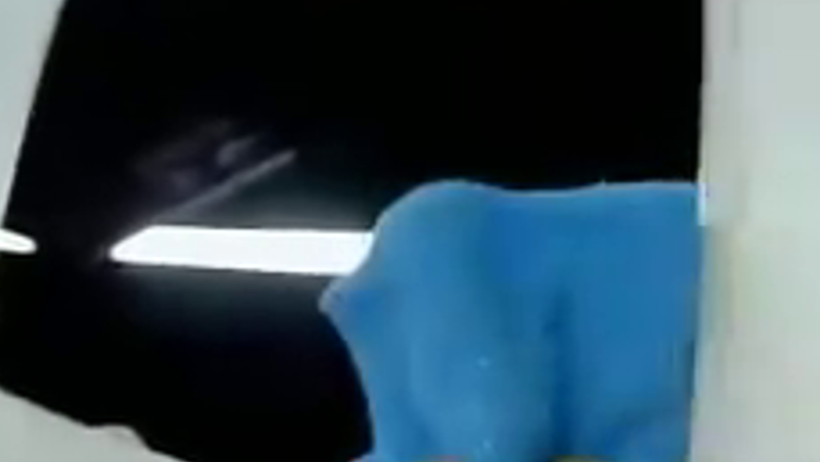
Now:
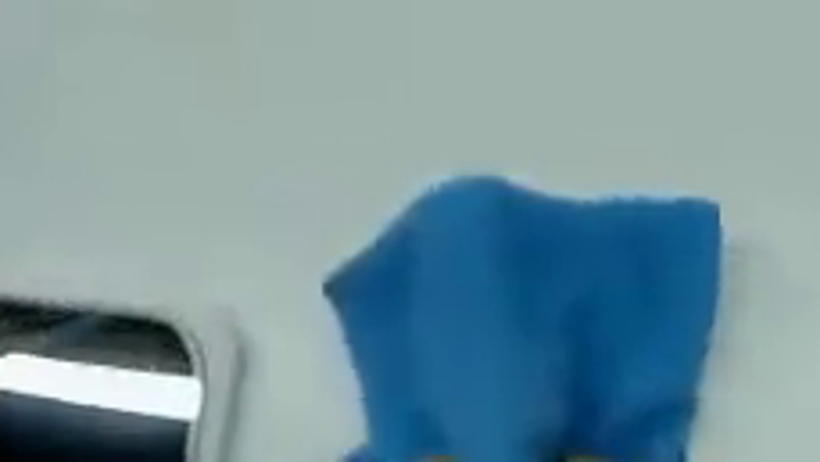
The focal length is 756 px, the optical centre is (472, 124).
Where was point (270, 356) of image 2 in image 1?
out of view
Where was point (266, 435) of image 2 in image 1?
out of view
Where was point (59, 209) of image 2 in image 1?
out of view
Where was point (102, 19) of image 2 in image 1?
out of view
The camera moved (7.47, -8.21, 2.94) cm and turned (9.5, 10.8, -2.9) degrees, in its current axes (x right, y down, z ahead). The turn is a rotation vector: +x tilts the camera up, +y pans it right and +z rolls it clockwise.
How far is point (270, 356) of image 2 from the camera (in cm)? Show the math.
Match in image 1: out of view, so can't triangulate
Depth ≈ 15.1 cm
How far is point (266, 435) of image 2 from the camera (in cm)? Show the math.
Match in image 1: out of view, so can't triangulate
Depth ≈ 14.2 cm
